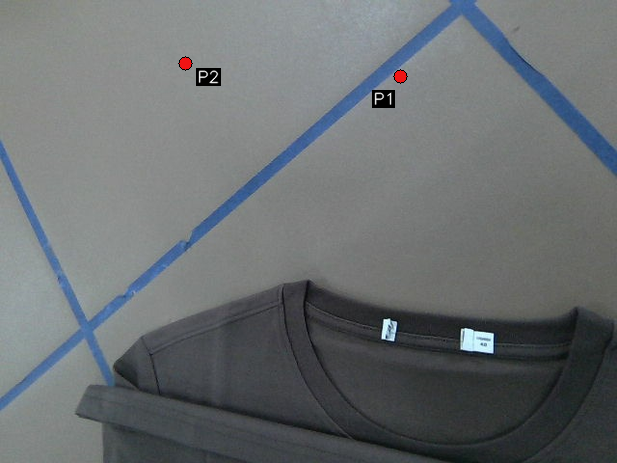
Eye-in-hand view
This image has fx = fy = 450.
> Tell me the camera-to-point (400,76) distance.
12.2 in
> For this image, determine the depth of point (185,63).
14.9 in
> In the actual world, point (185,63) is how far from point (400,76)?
7.3 in
